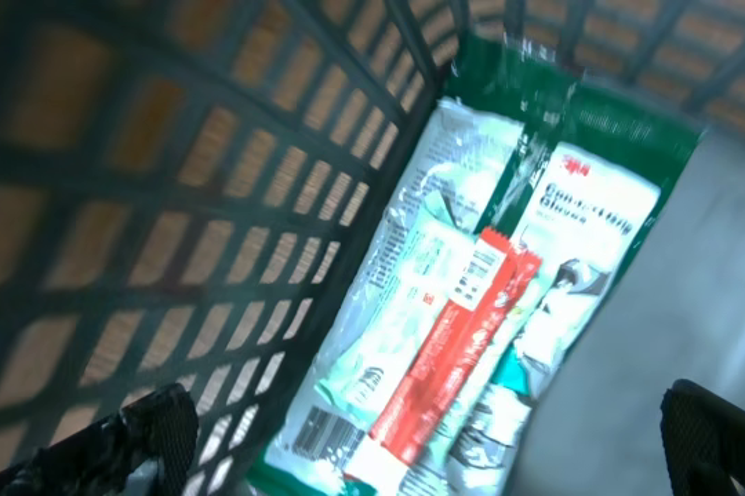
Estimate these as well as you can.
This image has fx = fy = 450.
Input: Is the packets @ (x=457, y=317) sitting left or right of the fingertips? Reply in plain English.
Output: Should be right.
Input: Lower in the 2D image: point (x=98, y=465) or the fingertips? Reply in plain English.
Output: Point (x=98, y=465) is lower in the 2D image.
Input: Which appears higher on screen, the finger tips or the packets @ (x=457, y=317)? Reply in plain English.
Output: The packets @ (x=457, y=317) is higher in the 2D image.
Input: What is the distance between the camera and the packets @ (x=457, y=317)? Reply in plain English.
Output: About 0.217 metres from the camera.
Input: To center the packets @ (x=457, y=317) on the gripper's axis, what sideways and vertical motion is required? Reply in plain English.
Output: Move the gripper 0.014 metres to the right and 0.053 metres down.
